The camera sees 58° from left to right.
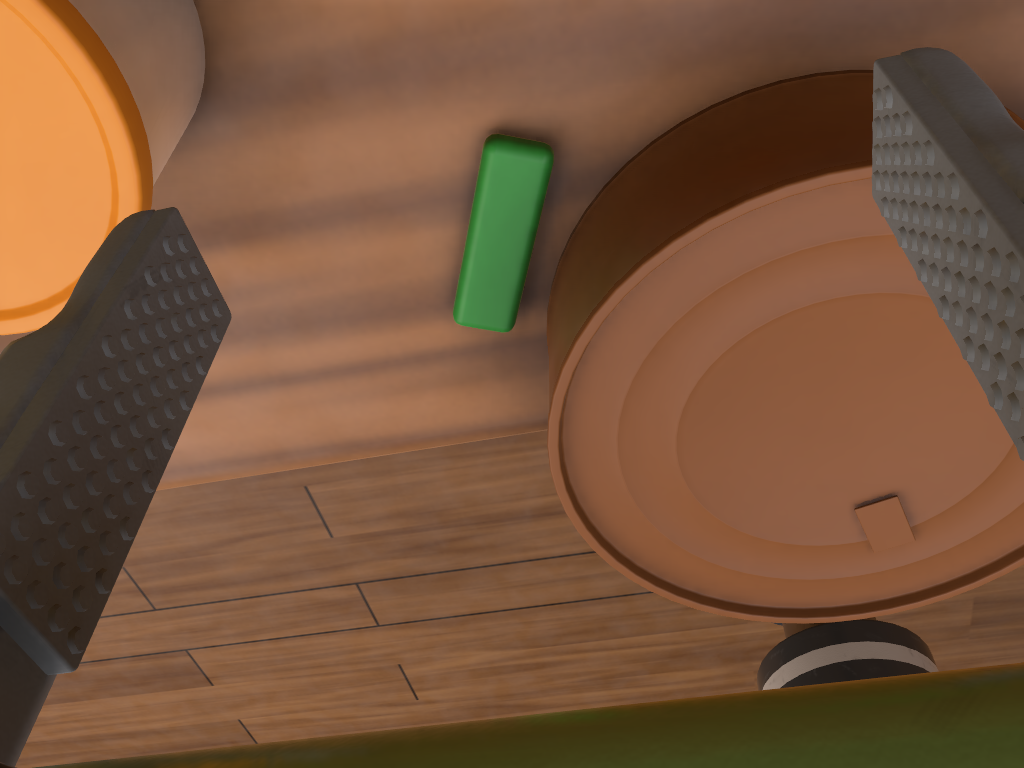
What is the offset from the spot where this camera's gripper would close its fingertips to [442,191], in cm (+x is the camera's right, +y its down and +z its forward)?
(-2.3, -3.3, 15.4)

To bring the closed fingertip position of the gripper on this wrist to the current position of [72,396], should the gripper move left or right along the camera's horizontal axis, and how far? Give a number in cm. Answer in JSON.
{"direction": "left", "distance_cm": 5.4}

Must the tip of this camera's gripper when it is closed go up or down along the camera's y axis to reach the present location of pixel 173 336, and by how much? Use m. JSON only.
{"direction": "down", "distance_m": 0.021}

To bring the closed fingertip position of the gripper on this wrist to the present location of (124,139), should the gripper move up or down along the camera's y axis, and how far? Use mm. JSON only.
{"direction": "up", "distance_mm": 25}

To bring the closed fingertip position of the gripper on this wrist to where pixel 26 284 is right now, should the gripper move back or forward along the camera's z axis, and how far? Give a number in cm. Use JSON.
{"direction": "forward", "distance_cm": 8.7}

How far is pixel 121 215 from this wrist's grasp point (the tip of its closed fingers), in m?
0.117

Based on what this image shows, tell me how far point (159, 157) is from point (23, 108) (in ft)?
0.134

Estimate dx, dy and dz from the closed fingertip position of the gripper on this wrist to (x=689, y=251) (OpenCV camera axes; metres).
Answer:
(0.046, -0.007, 0.102)

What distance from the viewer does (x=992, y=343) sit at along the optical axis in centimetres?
10.1

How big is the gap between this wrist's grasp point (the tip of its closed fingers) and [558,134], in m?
0.150

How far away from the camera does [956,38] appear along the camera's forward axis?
264mm

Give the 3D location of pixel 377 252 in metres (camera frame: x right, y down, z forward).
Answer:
(-0.045, -0.044, 0.313)

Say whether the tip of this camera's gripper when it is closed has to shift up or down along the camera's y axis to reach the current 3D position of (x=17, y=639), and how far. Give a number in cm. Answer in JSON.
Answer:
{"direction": "down", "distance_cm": 5.6}

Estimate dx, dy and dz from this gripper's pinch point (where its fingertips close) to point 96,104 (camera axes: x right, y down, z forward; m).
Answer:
(-0.090, -0.031, 0.055)

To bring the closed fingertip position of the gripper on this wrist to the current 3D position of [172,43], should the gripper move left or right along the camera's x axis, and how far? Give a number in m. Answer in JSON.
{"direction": "left", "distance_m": 0.089}

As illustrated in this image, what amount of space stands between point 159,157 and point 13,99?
43mm

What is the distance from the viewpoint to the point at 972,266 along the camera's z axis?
10.1 centimetres

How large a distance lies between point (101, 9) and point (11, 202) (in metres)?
0.049

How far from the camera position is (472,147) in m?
0.288

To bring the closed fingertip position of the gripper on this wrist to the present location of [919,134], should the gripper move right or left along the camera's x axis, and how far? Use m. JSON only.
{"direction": "right", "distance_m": 0.049}
